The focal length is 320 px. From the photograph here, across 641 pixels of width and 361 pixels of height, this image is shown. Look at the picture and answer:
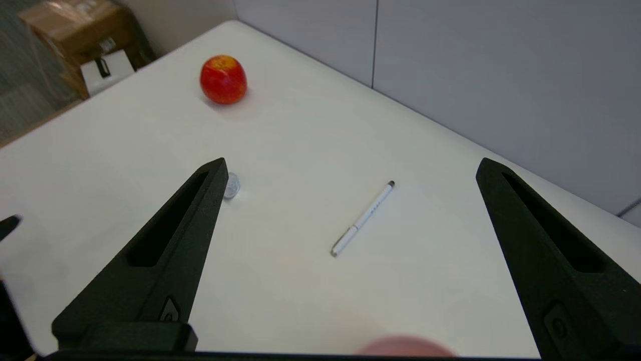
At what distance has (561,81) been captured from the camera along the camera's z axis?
364mm

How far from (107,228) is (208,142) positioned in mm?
199

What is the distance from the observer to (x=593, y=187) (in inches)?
16.48

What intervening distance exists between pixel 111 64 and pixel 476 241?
1382mm

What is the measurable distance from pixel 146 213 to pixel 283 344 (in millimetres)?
274

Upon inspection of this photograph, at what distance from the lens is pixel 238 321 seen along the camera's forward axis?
37.2cm

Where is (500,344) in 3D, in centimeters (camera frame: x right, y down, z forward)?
(19.1, 17.2, 34.2)

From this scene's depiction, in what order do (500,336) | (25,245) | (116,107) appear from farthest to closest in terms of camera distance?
(116,107), (25,245), (500,336)

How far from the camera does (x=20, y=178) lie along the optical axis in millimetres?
531

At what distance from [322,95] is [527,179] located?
0.369 m

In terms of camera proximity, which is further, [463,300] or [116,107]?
[116,107]

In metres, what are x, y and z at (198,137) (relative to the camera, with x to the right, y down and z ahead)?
(-0.214, -0.079, 0.564)

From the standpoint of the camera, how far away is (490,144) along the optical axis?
0.490 metres

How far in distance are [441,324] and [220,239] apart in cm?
29.5

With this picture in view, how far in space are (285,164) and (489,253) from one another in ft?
1.028

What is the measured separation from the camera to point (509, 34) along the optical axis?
368 mm

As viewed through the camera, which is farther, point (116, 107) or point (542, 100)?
point (116, 107)

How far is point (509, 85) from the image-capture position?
0.408 meters

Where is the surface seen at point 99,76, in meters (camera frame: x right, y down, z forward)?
(-0.811, -0.389, 1.173)

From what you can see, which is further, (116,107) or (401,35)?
(116,107)

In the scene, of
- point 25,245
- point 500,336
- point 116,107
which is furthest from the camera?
point 116,107

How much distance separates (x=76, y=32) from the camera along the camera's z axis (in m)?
1.190

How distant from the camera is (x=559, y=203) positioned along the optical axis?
0.437 meters
